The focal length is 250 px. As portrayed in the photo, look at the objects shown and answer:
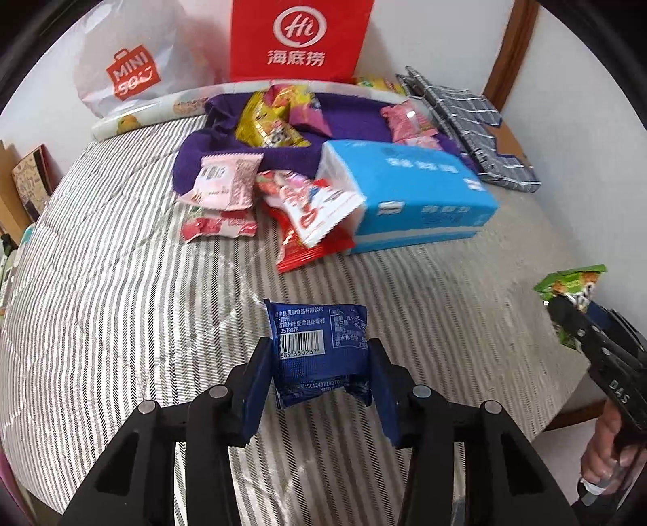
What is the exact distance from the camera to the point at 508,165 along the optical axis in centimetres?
35.4

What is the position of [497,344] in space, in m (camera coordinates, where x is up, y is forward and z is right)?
(-0.055, 0.171, 0.155)

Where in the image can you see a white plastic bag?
[134,68]

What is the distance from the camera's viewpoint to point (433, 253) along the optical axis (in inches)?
8.29

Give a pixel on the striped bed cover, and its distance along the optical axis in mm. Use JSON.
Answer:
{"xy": [121, 304], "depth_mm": 141}

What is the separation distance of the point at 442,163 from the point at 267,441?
10.15 inches

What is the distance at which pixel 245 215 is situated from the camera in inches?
6.98

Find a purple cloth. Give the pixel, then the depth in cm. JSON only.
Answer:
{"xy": [347, 117], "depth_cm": 33.2}

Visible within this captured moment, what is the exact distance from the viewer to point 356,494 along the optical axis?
106 mm

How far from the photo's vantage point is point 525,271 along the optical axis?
0.746ft

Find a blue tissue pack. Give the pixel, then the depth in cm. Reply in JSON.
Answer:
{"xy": [409, 194], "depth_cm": 15.7}

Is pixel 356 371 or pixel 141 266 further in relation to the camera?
pixel 141 266

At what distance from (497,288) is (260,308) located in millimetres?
222

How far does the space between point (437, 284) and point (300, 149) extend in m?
0.169

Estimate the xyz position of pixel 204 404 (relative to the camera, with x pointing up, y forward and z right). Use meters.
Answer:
(-0.039, 0.066, -0.036)

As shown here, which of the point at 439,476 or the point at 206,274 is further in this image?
the point at 206,274

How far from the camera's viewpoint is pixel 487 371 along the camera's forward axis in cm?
15.7

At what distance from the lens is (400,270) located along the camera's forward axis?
193mm

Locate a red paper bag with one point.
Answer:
(299,39)

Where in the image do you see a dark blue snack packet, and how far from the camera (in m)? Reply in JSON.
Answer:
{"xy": [319, 347], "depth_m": 0.108}

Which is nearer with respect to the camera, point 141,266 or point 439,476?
point 439,476

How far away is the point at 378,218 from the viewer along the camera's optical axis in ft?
0.523

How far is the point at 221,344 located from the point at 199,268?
6.2 cm
